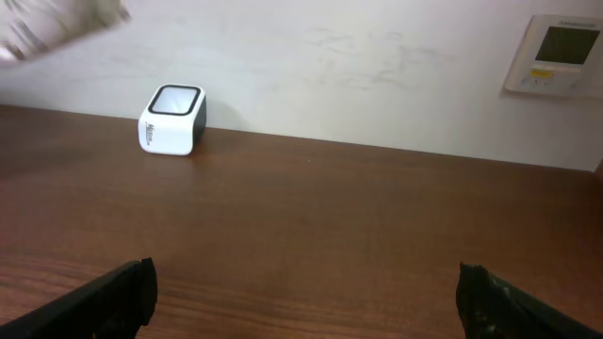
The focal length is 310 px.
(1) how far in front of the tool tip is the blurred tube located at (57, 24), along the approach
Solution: Close to 16.2cm.
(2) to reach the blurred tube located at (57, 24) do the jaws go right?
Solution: no
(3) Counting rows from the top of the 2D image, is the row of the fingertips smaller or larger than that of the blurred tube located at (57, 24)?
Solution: The row number is larger for the fingertips.
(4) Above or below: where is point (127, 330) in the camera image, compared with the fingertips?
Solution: Point (127, 330) appears below the fingertips in the camera image.
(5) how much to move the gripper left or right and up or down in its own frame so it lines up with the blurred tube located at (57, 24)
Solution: Go 17.1cm left and 7.5cm up.
